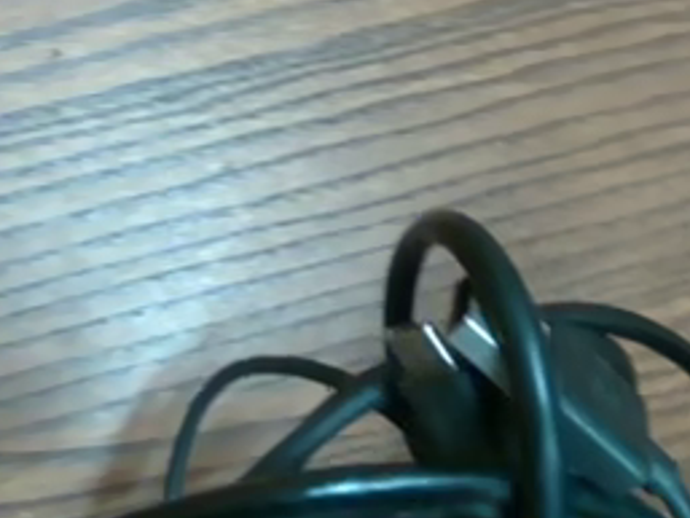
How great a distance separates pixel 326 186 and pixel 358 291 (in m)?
0.03

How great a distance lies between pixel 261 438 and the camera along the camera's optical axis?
0.24m

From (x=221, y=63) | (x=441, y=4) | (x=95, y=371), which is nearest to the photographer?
(x=95, y=371)

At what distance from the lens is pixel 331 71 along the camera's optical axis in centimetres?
26.5

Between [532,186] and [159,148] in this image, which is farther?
[532,186]

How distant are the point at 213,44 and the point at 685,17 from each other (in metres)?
0.17

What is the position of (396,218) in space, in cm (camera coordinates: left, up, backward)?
(-1.5, 1.2, -26.6)

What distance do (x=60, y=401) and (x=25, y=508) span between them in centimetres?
2.8

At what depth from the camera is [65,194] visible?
0.23 m

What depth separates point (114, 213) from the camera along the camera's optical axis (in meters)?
0.24

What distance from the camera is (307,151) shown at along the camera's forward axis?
10.21 inches

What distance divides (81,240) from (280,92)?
0.07 m

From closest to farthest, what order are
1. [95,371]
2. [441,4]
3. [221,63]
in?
[95,371]
[221,63]
[441,4]

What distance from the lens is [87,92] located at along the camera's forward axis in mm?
240

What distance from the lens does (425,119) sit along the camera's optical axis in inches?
10.78

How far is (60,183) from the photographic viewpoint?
0.769 ft

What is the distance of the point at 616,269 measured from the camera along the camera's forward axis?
28.9cm

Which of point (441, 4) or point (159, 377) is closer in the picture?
point (159, 377)

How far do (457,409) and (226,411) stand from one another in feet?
0.43

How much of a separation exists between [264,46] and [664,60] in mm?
145

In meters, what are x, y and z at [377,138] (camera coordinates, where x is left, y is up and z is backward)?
(-0.010, 0.037, -0.268)

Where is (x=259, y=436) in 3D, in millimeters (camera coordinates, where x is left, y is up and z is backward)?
(24, -49, -243)

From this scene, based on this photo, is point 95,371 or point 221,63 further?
point 221,63
